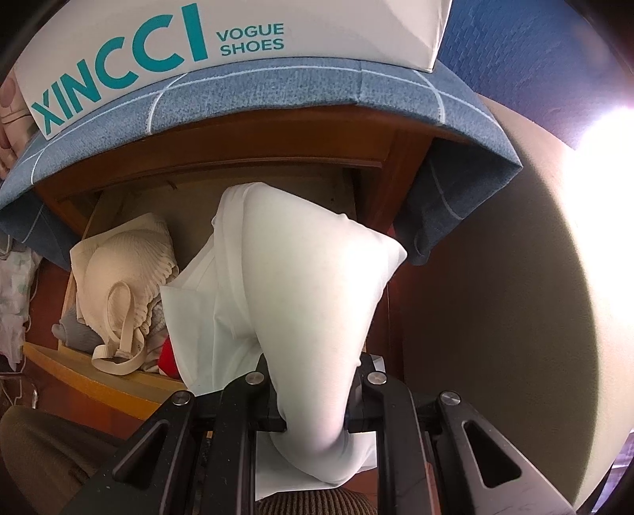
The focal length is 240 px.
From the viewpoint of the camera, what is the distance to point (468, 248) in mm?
234

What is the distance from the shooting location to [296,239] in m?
0.086

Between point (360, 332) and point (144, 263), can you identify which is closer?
point (360, 332)

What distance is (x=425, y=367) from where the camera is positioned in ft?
1.104

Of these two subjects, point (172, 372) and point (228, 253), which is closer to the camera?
point (228, 253)

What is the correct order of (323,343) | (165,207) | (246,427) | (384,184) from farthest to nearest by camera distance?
(165,207)
(384,184)
(323,343)
(246,427)

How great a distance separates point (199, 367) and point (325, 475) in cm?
9.4

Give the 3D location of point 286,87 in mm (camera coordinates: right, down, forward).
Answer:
(-12, -72, 77)

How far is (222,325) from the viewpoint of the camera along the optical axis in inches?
4.80

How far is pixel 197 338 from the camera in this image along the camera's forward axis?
0.420ft

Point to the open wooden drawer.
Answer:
(102, 377)

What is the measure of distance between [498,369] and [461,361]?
0.070m

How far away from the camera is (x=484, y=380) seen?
19.2cm

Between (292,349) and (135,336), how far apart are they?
22.0cm

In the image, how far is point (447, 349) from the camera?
27.9 centimetres

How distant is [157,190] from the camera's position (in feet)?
1.081

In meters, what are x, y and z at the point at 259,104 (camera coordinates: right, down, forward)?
(-0.022, -0.064, 0.077)

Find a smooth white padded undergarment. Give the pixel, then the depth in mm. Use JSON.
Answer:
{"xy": [309, 302], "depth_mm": 81}

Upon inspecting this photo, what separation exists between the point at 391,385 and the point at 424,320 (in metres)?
0.315
